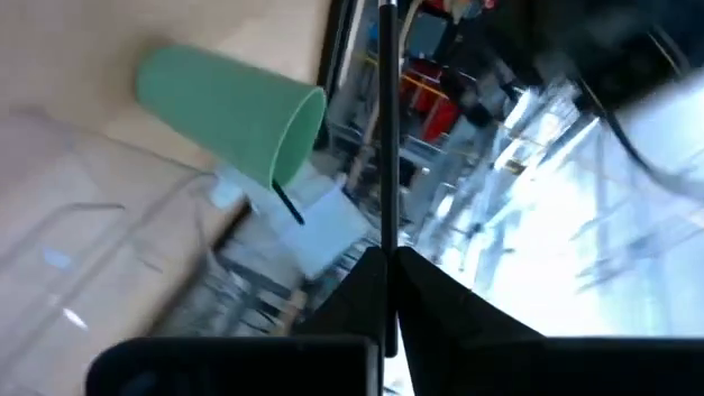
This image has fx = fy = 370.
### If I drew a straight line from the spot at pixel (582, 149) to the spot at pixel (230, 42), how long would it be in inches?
Approximately 141.5 inches.

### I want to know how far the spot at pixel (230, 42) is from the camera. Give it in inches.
Approximately 13.6 inches.

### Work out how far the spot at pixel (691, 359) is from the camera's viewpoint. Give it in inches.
Approximately 1.4 inches.

